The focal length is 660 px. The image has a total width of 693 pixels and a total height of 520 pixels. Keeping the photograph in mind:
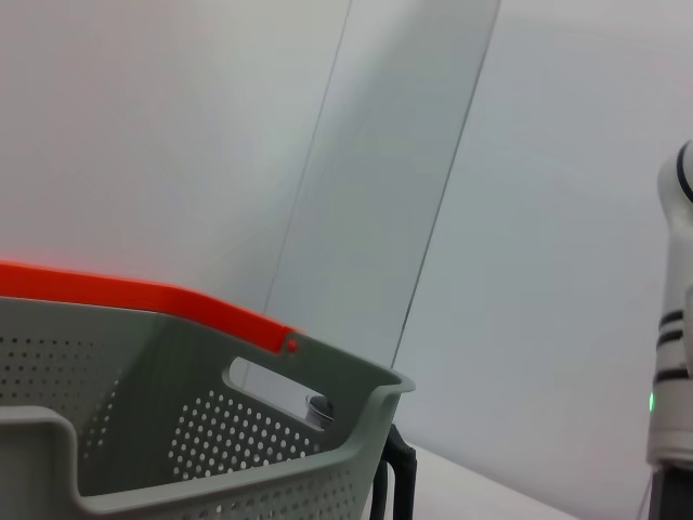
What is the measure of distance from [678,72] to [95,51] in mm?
746

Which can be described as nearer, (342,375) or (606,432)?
(342,375)

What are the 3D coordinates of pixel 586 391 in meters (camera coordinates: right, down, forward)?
(0.342, 0.177, 0.920)

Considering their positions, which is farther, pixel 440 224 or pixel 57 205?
pixel 440 224

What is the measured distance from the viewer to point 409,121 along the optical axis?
877mm

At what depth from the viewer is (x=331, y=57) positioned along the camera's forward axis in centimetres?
70.9

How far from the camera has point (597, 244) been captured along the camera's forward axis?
0.916 metres

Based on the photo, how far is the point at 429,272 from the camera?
100.5cm

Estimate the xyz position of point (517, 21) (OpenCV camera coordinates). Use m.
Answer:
(0.256, -0.350, 0.958)

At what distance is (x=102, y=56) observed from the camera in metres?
0.487

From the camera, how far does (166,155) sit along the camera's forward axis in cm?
55.5

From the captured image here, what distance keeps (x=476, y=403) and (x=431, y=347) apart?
0.105 meters

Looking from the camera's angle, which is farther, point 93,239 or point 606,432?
point 606,432

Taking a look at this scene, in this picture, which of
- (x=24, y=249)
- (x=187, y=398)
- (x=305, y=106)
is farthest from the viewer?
(x=305, y=106)

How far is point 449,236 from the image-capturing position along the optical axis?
3.256 feet

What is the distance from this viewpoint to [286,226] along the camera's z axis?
0.713m

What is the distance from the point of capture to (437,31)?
34.65 inches

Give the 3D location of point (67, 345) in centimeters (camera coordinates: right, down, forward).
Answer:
(-20.3, 6.1, 49.8)

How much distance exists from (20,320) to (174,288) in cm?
12.8

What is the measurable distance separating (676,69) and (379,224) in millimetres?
442

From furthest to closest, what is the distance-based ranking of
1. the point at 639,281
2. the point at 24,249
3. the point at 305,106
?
the point at 639,281, the point at 305,106, the point at 24,249

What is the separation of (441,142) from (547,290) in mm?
262

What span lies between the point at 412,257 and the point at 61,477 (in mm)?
788
